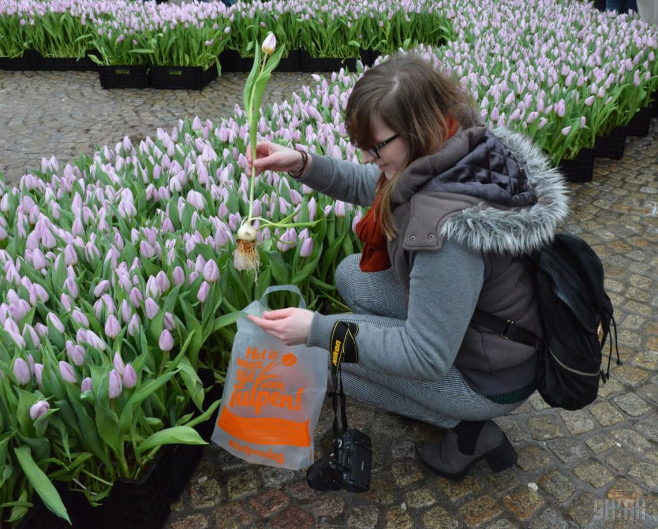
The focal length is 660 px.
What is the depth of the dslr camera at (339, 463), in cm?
212.9
